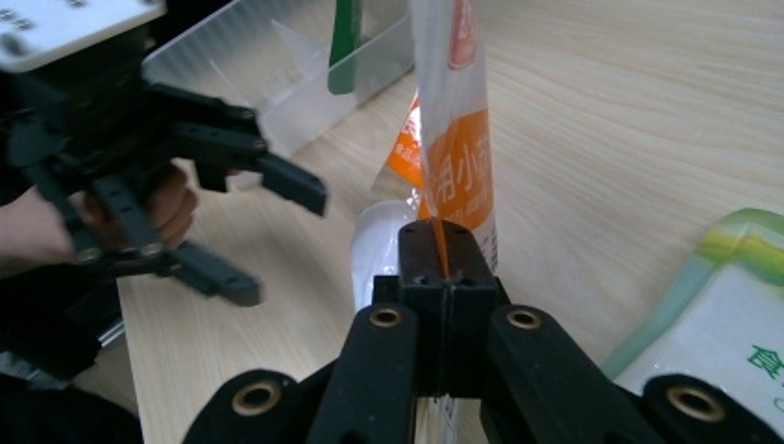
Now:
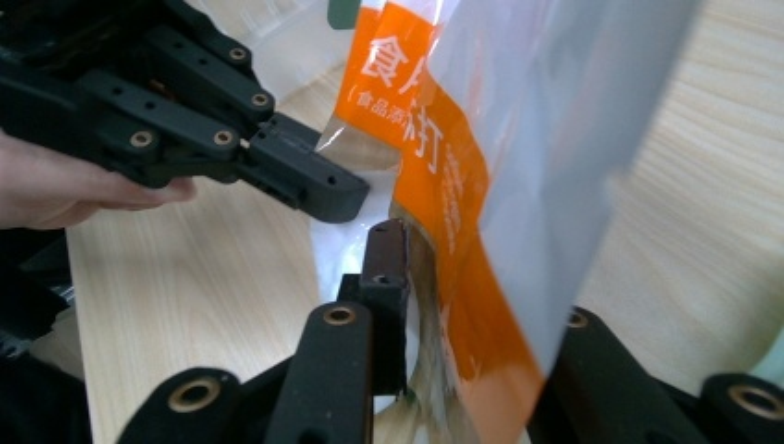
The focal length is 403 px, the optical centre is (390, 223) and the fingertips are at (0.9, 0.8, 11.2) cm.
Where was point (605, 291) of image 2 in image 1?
[550, 286]
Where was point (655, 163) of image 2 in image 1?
[588, 184]
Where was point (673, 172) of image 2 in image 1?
[602, 190]
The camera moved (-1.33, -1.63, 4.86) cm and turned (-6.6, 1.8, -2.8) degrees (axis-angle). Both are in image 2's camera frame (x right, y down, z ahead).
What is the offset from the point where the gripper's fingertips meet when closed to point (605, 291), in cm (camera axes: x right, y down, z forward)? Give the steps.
In image 1: (550, 286)
Lens distortion: small
With the camera's turn undone = (550, 286) rotated by (6.6, -1.8, 2.8) degrees = (532, 246)
Parallax in x = 532 - 605 = -73 px
Pixels from centre = 532 - 390 = 142 px
Depth = (focal length * move right - pixels from centre * move ahead) / parallax = (403 * (-1.33) - 142 * 4.86) / (-73) = (-535.99 - 690.12) / (-73) = -1226.11 / (-73) = 16.8 cm
Right of the camera = (x - centre x) * depth / focal length = (605 - 390) * 16.8 / 403 = 9.0 cm
Down from the camera = (y - centre y) * depth / focal length = (291 - 223) * 16.8 / 403 = 2.8 cm
From the fingertips = (right, down, depth) - fingertips = (9.0, 2.8, 16.8) - (0.9, 0.8, 11.2) = (8.1, 2.0, 5.6) cm
Between the fingers? no
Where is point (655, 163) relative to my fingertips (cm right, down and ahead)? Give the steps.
In image 1: (588, 184)
Lens distortion: small
With the camera's turn undone = (588, 184) rotated by (6.6, -1.8, 2.8) degrees = (578, 147)
Parallax in x = 578 - 655 = -77 px
Pixels from centre = 578 - 390 = 188 px
Depth = (focal length * move right - pixels from centre * move ahead) / parallax = (403 * (-1.33) - 188 * 4.86) / (-77) = (-535.99 - 913.68) / (-77) = -1449.67 / (-77) = 18.8 cm
Right of the camera = (x - centre x) * depth / focal length = (655 - 390) * 18.8 / 403 = 12.4 cm
Down from the camera = (y - centre y) * depth / focal length = (163 - 223) * 18.8 / 403 = -2.8 cm
From the fingertips = (right, down, depth) - fingertips = (12.4, -2.8, 18.8) - (0.9, 0.8, 11.2) = (11.5, -3.6, 7.6) cm
Between the fingers? no
